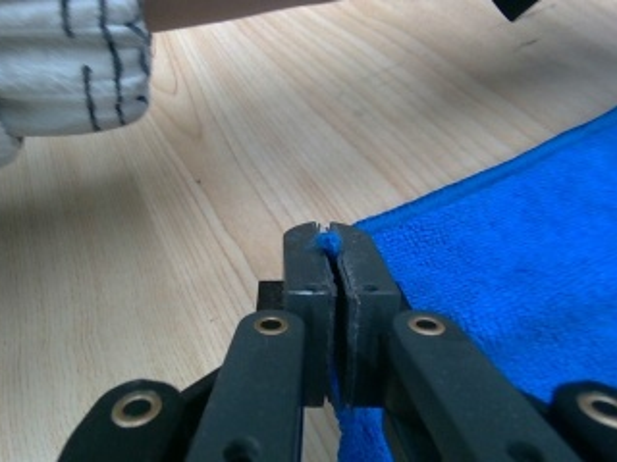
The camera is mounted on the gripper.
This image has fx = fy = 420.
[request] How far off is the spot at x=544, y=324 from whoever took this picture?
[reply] About 11.9 centimeters.
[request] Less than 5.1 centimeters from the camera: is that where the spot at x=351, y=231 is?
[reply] No.
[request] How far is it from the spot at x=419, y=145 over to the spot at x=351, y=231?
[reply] About 9.9 centimeters.
